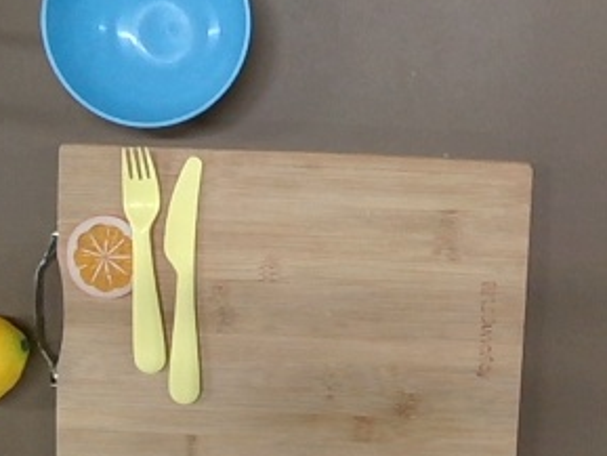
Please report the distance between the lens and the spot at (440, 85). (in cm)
~56.0 cm
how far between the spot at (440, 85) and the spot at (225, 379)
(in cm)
~25.6 cm
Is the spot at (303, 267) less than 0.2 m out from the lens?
no
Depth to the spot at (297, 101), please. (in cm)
~57.1 cm
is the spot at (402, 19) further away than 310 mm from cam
yes
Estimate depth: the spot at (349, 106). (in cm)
~56.8 cm
